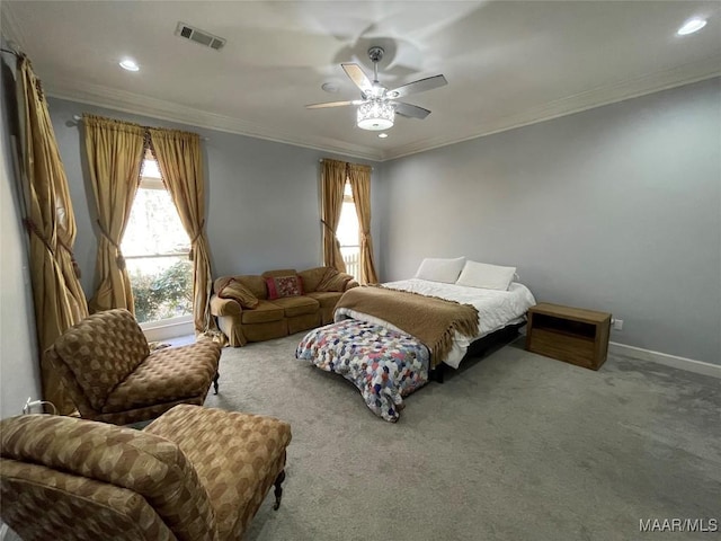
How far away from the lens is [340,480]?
1732 millimetres

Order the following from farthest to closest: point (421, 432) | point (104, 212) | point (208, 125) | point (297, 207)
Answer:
point (297, 207), point (208, 125), point (104, 212), point (421, 432)

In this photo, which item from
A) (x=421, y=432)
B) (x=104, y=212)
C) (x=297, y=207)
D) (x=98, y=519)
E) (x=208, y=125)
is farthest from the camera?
(x=297, y=207)

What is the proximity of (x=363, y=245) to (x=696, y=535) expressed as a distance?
5.01 meters

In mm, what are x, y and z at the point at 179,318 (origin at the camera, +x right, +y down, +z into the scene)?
(-2448, 648, 4062)

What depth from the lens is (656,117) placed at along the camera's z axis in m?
3.05

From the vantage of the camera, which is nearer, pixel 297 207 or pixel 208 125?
pixel 208 125

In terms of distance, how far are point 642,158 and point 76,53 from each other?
5.47 metres

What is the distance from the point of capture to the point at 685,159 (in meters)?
2.91

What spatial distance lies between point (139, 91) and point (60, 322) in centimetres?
258

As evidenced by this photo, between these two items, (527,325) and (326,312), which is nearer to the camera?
(527,325)

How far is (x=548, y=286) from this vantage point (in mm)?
3928

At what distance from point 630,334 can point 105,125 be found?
20.4 feet

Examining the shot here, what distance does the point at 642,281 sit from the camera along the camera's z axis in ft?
10.6

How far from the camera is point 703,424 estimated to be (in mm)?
2170

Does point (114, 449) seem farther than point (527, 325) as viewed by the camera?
No

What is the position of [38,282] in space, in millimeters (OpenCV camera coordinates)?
(-2355, 87, 2197)

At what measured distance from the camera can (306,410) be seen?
239 cm

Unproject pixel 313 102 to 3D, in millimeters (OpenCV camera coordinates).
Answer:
(-558, -2009, 3580)

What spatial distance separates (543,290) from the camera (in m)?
3.97

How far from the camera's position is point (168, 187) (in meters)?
3.72

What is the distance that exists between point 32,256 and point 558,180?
5.21 m

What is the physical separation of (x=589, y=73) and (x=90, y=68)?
4.81m
